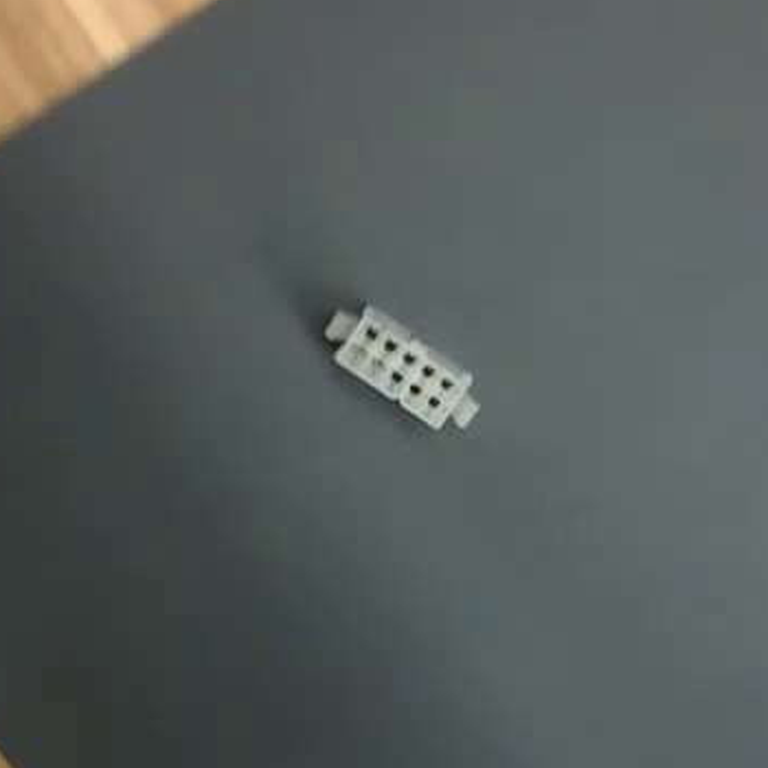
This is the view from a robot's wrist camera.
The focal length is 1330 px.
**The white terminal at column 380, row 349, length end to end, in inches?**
1.3 in

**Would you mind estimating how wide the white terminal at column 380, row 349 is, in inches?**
0.5 in

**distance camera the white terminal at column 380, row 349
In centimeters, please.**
25.2 cm

